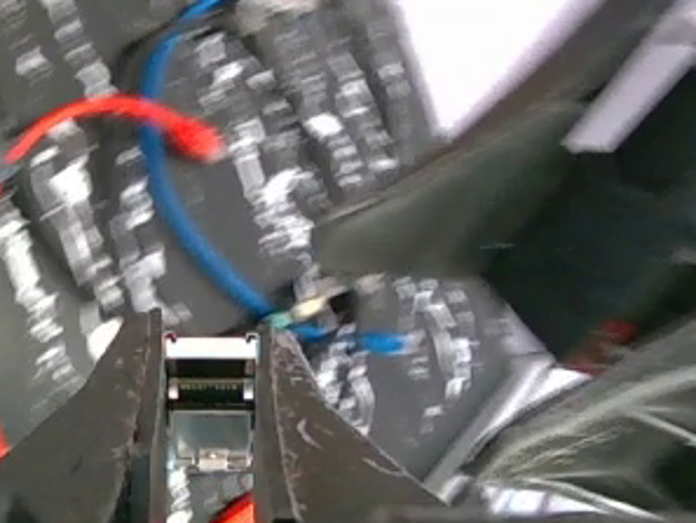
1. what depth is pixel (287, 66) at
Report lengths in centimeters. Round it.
61 cm
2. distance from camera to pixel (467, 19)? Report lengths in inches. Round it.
32 in
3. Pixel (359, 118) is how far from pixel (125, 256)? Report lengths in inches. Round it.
11 in
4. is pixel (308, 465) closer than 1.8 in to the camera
no
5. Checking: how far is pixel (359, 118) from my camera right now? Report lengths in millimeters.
680 mm
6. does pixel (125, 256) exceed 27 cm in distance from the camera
yes
